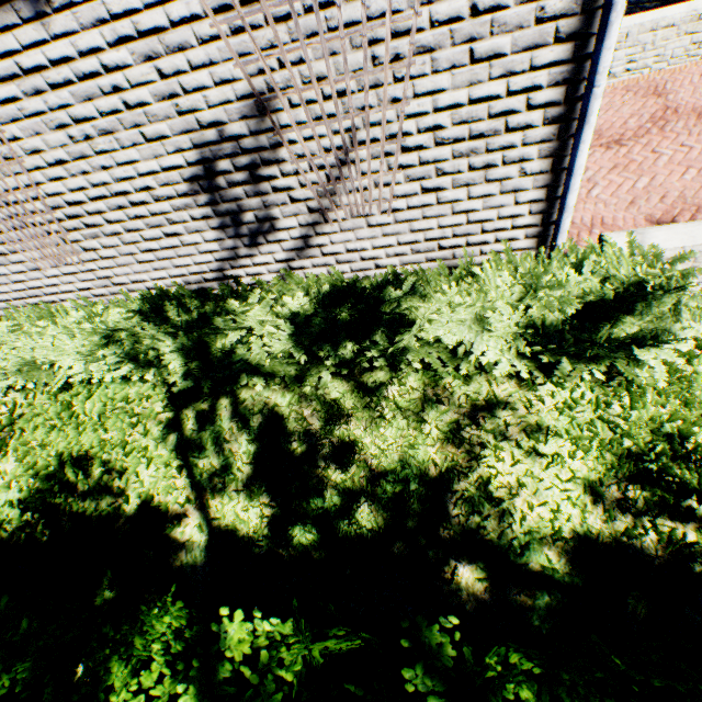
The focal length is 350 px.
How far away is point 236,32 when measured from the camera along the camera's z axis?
2334 millimetres

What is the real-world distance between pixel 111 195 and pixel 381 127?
8.39 ft

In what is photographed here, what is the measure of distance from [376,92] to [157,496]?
4.03m

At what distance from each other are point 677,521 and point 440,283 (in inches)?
105

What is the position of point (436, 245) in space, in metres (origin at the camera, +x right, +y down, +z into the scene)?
(0.82, -1.02, 3.37)

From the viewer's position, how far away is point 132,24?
2352 millimetres

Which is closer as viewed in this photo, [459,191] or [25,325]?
[459,191]

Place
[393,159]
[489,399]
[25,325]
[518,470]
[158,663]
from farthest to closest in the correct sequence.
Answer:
[25,325]
[489,399]
[518,470]
[393,159]
[158,663]

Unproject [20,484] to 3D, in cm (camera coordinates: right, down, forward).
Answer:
(-389, 157, 413)

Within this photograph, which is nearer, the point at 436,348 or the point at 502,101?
the point at 502,101

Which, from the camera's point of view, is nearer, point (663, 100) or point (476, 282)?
point (476, 282)

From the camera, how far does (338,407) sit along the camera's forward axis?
3.43 metres

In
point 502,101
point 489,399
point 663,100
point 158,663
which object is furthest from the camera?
point 663,100

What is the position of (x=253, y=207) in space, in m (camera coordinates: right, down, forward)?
(-0.90, -1.32, 3.25)

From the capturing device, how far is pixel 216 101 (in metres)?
2.64

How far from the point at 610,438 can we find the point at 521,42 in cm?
299

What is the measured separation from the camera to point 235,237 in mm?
3498

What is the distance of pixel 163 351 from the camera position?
3.59 meters

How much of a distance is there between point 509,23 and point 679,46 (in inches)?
253

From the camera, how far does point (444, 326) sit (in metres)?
3.17

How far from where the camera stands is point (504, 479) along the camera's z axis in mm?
3021

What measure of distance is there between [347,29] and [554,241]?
230cm

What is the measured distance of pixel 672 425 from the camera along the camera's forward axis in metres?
2.94
